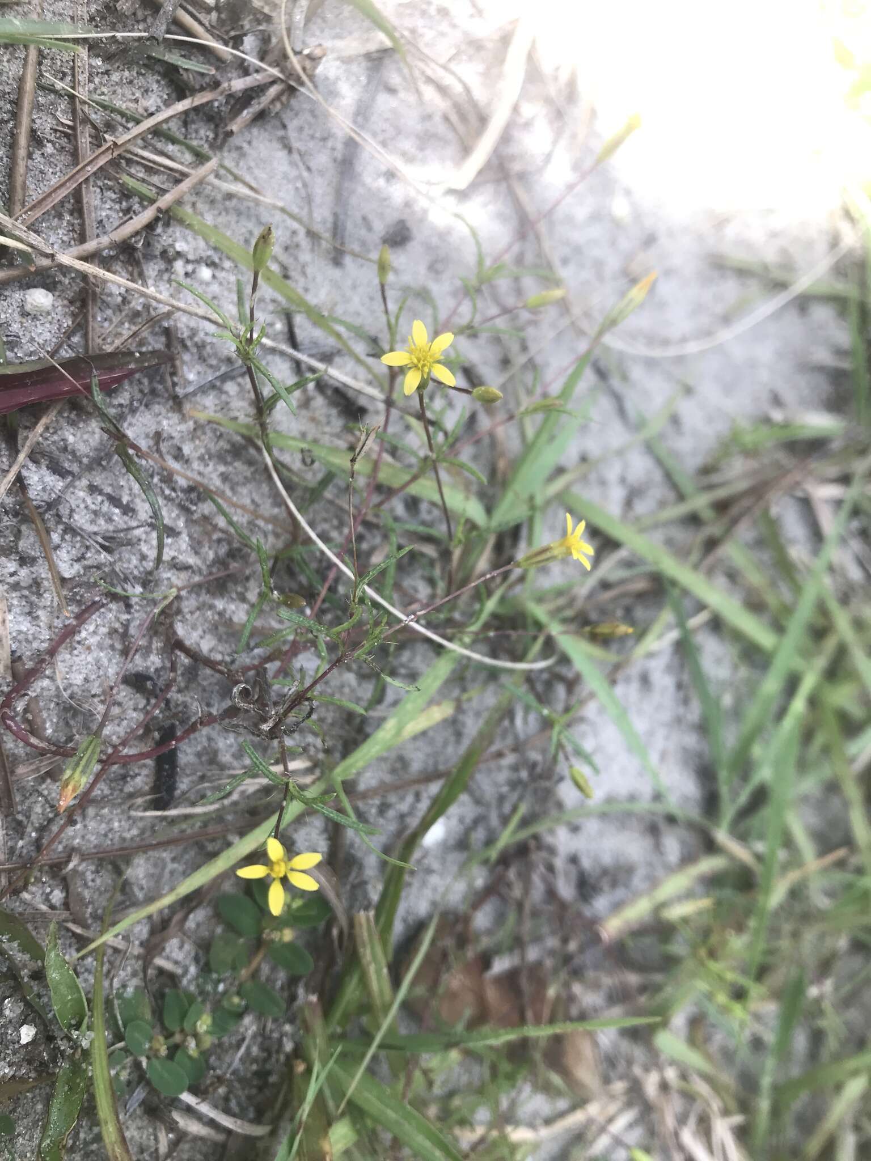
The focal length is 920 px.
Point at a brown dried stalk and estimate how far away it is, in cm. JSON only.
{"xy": [131, 137], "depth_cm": 14.4}
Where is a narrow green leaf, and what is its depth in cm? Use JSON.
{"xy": [344, 770], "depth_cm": 15.1}
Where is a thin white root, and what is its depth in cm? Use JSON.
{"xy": [381, 598], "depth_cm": 14.7}
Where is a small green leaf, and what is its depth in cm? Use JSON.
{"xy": [64, 987], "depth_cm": 13.3}
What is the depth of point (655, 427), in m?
0.202
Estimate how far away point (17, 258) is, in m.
0.136
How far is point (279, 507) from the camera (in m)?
0.158
